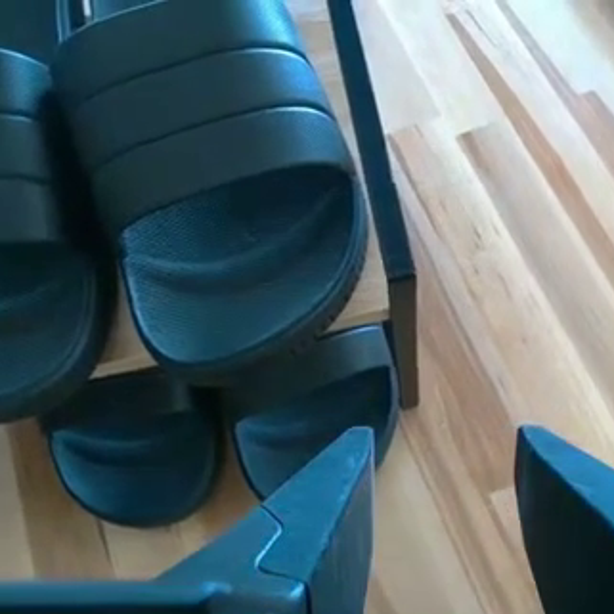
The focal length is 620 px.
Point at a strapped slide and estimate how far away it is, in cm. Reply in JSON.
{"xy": [205, 131], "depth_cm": 21.4}
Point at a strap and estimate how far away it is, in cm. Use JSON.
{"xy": [240, 83], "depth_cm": 21.9}
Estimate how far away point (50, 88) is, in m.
0.231
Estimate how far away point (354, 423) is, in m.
0.366
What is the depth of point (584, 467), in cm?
8.6
